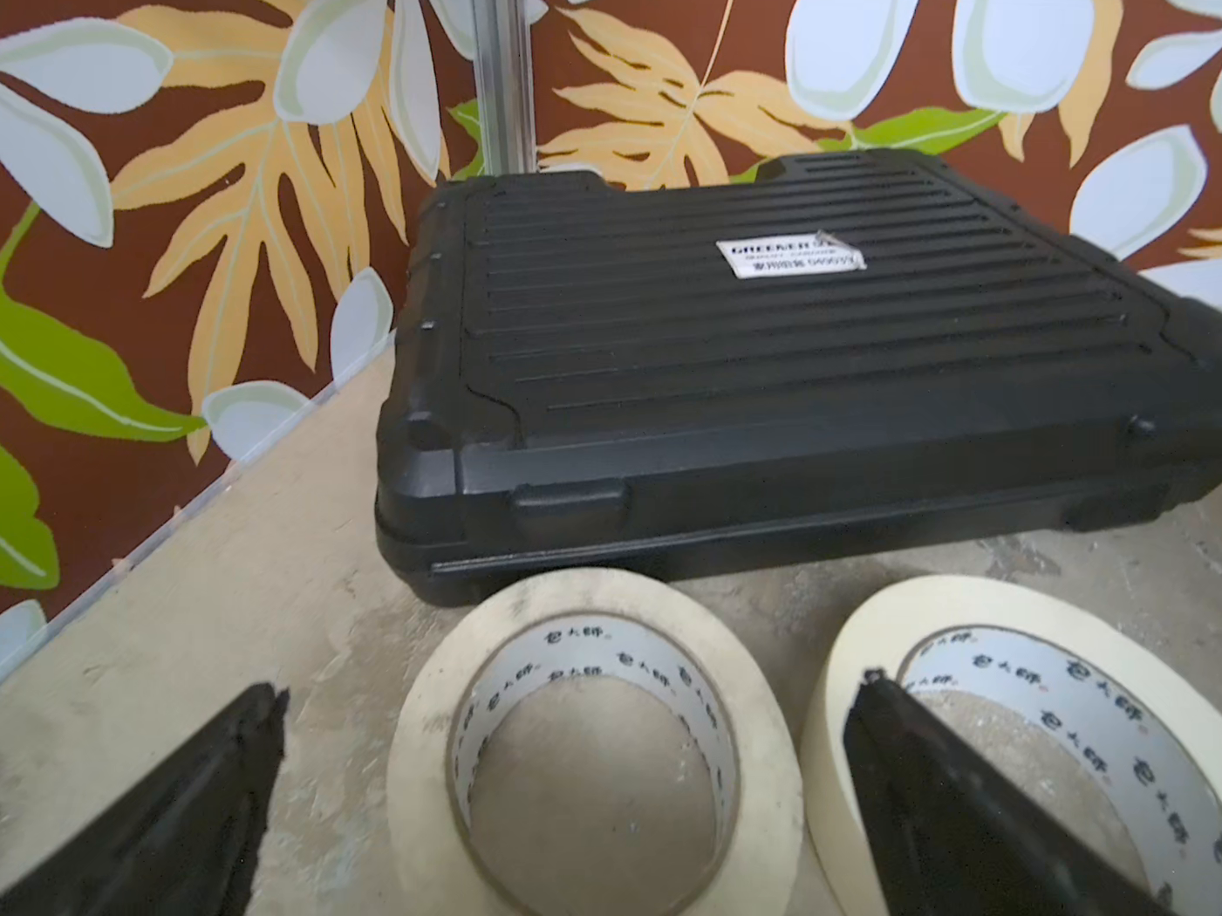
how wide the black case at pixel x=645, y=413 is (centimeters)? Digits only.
34.6
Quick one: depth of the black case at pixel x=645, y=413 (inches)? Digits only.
8.3
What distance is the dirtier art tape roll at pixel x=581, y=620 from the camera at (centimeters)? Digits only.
19.6
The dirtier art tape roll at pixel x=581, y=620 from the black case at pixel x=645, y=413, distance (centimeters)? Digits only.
7.0
